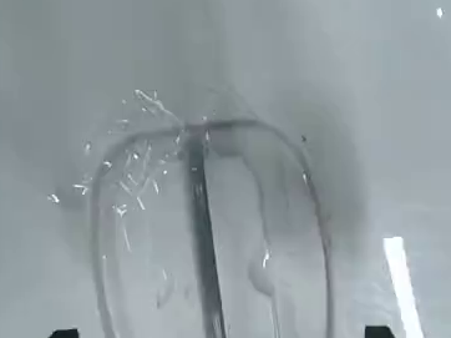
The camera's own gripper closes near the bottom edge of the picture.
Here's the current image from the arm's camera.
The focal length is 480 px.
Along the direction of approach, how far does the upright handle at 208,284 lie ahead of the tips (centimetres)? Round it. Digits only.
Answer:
4
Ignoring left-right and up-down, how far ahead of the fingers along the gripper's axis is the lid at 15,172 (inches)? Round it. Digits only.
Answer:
2
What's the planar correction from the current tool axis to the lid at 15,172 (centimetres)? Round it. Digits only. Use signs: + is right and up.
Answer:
(-9, 5)
